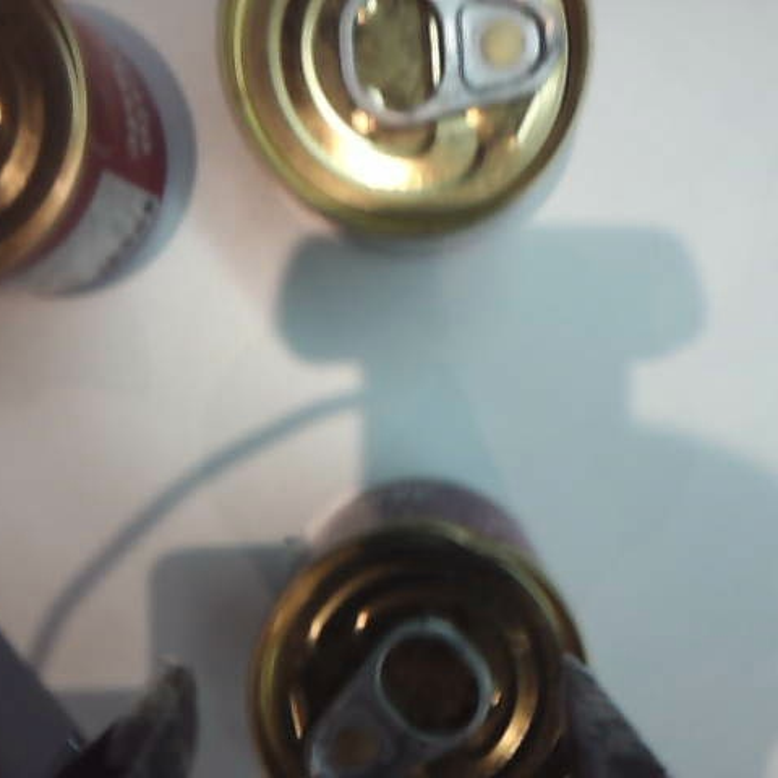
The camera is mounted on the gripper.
<question>Vertical misalignment, gripper frame, to the can seen at (407, 117): how much and which way (meters)? No need to be exact. Use a full sentence.</question>
<answer>In the gripper's frame, the can seen at (407, 117) sits relative to its pointing line, up or down, at 0.06 metres up.</answer>
<question>What forward advance puts the fingertips level with the can seen at (407, 117) (meters)? No need to be exact. Use a full sentence.</question>
<answer>Only counting the approach direction, the can seen at (407, 117) is forward of the fingertip plane by 0.05 metres.</answer>
